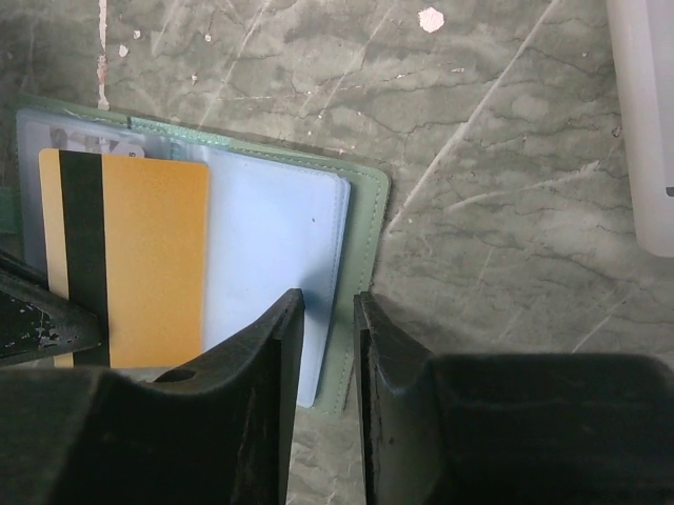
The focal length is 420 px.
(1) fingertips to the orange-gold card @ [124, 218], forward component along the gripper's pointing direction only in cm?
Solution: 2.1 cm
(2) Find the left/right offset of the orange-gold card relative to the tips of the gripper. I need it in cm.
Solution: left by 7.6 cm
